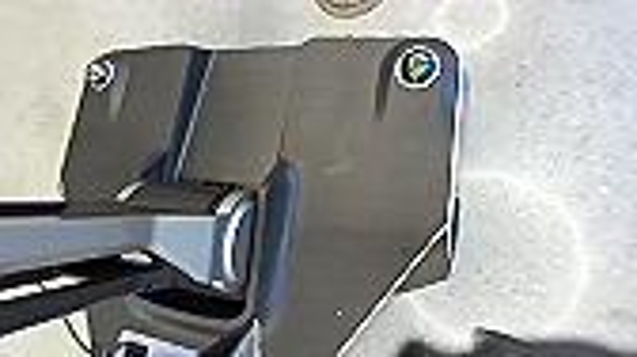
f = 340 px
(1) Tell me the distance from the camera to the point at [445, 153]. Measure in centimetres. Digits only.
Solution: 41.0
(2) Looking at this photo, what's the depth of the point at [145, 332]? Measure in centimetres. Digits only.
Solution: 46.9
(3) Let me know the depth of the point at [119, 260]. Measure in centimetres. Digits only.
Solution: 33.1
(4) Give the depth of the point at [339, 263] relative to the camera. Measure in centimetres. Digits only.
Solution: 41.5
